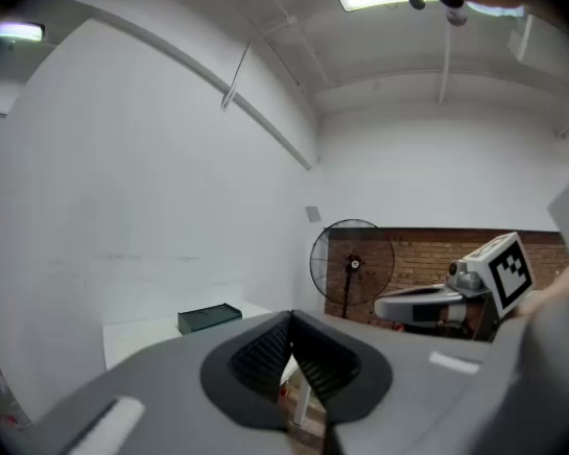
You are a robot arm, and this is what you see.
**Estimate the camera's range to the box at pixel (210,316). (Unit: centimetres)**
~56.2 centimetres

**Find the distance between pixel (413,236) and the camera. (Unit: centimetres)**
~141.7 centimetres

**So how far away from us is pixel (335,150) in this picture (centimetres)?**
~188.4 centimetres

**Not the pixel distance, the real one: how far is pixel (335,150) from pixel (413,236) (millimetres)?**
~1386 millimetres

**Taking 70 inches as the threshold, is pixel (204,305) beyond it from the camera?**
no

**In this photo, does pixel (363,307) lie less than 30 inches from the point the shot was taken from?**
no

